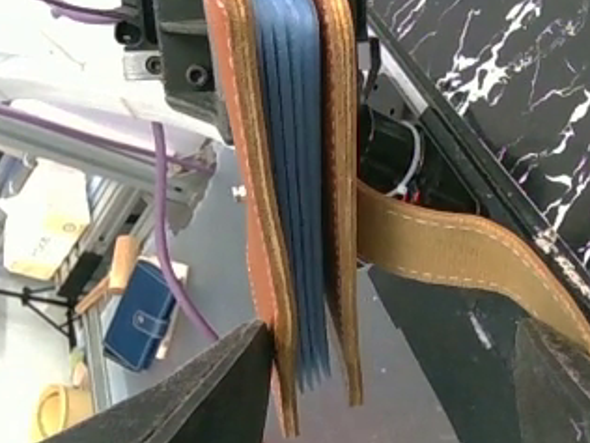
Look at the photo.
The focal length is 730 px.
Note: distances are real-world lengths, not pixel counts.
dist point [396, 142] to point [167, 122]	16 cm
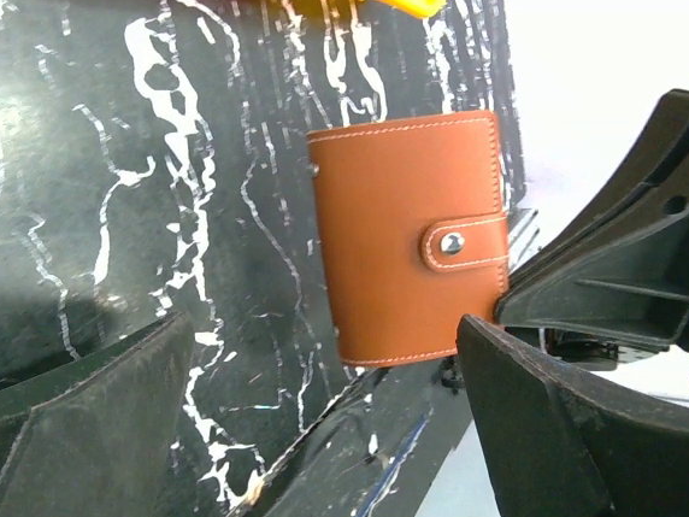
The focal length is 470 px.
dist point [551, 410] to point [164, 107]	17 cm
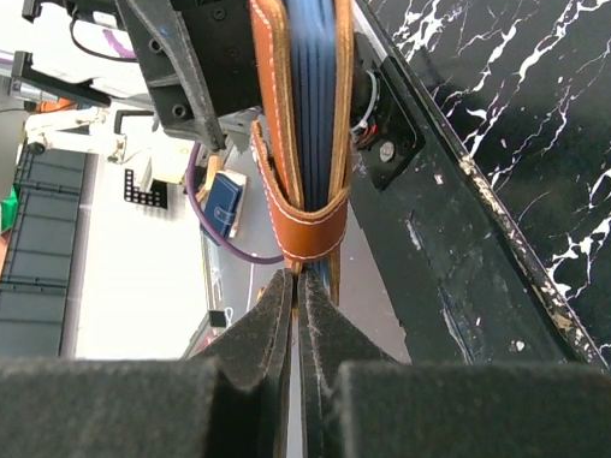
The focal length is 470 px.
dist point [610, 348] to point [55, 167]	297 cm
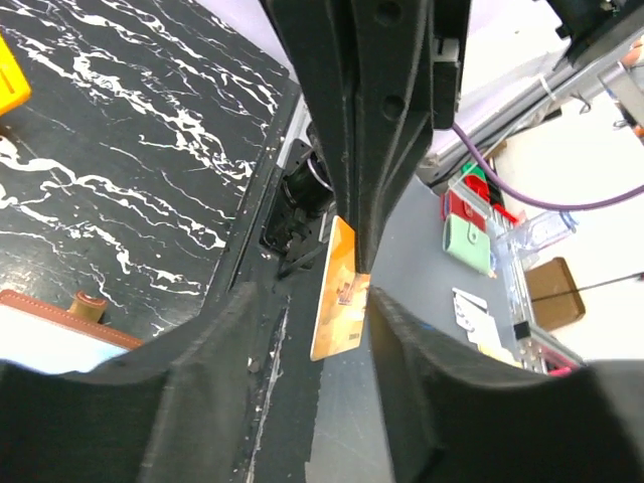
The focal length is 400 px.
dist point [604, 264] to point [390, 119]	265 cm
